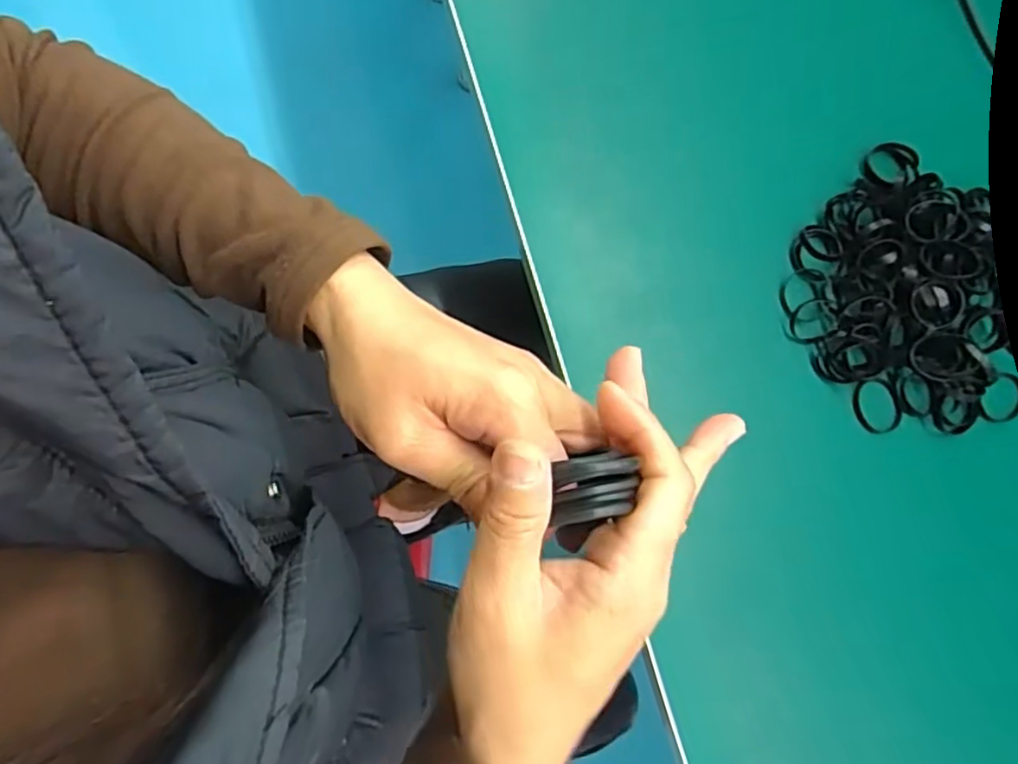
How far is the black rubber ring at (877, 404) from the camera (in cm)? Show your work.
Edges: (877, 380), (877, 435)
Actual size ≈ 2.9 cm
Size in the image = 435 − 380 = 55 px
Focal length ≈ 680 px
Distance from the camera = focal length × actual size ÷ size in the image = 680 × 2.9 ÷ 55 = 35.9 cm
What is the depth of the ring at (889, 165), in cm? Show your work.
Edges: (859, 165), (919, 165)
Actual size ≈ 3.3 cm
Size in the image = 919 − 859 = 60 px
Distance from the camera = focal length × actual size ÷ size in the image = 680 × 3.3 ÷ 60 = 37.4 cm
